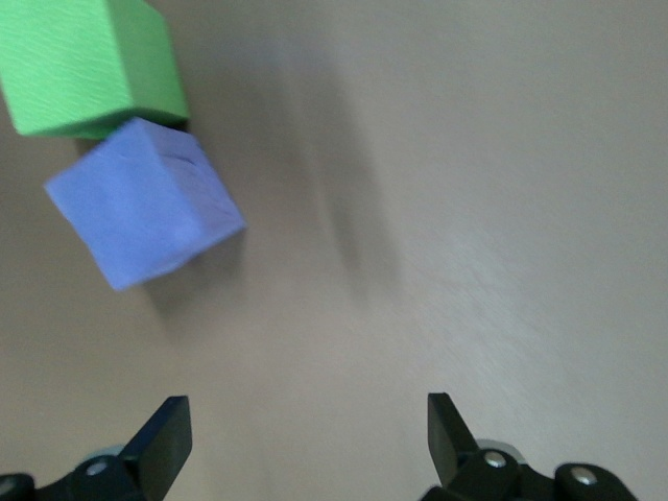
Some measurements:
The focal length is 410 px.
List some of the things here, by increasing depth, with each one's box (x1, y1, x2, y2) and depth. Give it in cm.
1. green cube: [0, 0, 188, 139]; 18.2 cm
2. blue cube: [45, 118, 245, 290]; 19.0 cm

